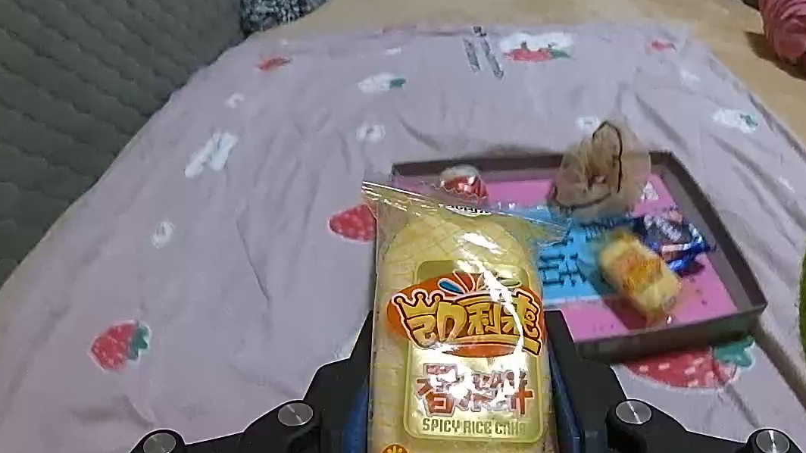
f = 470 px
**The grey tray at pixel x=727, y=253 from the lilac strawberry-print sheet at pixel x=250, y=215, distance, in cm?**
Roughly 47.0 cm

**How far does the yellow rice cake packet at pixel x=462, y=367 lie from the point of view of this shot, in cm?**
Roughly 8.9 cm

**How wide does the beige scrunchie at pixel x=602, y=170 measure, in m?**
Roughly 0.088 m

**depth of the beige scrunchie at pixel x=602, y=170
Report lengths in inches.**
Roughly 17.8 in

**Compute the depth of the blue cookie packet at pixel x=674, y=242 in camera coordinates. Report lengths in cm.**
Roughly 38.1 cm

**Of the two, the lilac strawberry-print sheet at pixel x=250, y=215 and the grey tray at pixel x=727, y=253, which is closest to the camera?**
The grey tray

